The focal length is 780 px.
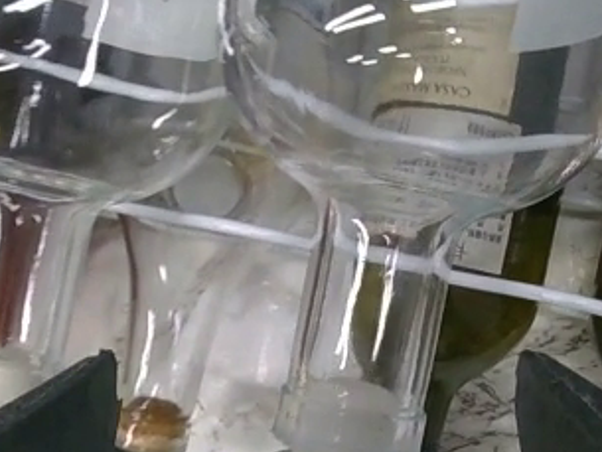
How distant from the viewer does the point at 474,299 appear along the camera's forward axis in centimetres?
24.3

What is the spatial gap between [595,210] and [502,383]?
0.078 m

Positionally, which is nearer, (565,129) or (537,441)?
(537,441)

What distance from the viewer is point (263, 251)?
34.0cm

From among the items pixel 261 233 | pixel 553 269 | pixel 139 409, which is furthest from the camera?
pixel 553 269

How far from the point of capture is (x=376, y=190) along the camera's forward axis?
160 millimetres

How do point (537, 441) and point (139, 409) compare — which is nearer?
point (537, 441)

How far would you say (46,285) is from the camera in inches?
7.74

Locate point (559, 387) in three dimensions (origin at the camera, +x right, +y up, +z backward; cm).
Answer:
(4.0, -2.5, -11.6)

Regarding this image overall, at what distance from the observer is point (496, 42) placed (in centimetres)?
14.3

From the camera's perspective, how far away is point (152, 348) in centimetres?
28.1

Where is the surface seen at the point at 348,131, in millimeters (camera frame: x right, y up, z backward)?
(10, 19, -154)

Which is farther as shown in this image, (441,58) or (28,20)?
(28,20)

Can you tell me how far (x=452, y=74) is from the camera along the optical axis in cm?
14.5

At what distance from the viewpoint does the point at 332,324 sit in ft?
0.554

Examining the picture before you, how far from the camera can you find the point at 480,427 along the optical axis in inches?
11.92

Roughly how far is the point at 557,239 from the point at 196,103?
172 mm

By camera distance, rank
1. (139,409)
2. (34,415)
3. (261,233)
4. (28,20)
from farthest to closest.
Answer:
(139,409) > (261,233) > (28,20) > (34,415)

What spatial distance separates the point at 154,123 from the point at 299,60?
0.159 feet

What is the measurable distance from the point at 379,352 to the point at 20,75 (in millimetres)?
103

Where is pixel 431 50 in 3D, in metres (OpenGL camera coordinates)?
(0.024, 0.033, -0.146)

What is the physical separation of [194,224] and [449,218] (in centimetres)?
8.8
